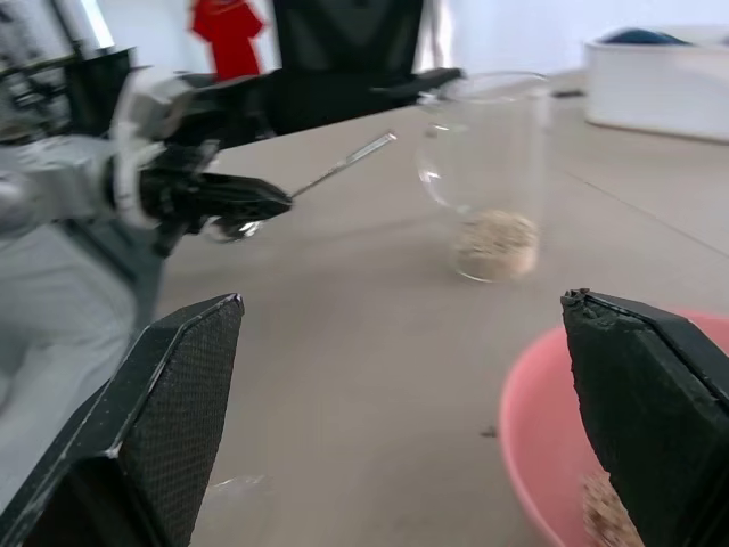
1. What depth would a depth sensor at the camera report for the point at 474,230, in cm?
About 30.3 cm from the camera.
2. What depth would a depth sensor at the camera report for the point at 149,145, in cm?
About 33.2 cm from the camera.
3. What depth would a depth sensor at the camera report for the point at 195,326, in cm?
About 7.6 cm from the camera.
